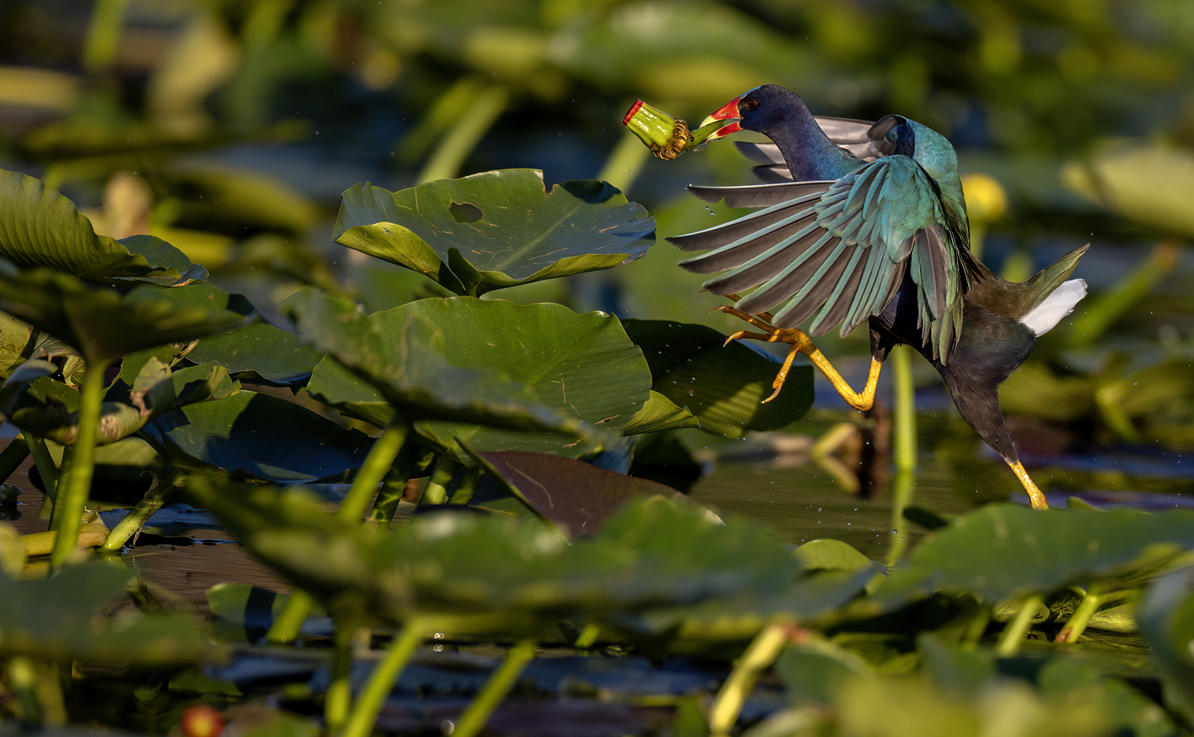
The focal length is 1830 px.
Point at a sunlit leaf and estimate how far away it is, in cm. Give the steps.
Position in the image: (495, 228)
Edge pixels: (336, 226), (653, 231)
Span in the image = √((653 - 336)² + (231 - 226)²) = 317 px
Actual span ≈ 20.5 cm
Depth = focal length × actual span / span in the image = 1830 × 20.5 / 317 = 118.3 cm
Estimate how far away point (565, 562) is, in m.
0.776
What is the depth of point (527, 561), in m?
0.777
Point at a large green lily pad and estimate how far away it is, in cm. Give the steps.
Position in the image: (510, 563)
Edge pixels: (190, 491), (859, 586)
Span in the image = √((859 - 190)² + (586 - 491)²) = 676 px
Actual span ≈ 29.0 cm
Depth = focal length × actual span / span in the image = 1830 × 29.0 / 676 = 78.5 cm
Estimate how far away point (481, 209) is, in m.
1.218
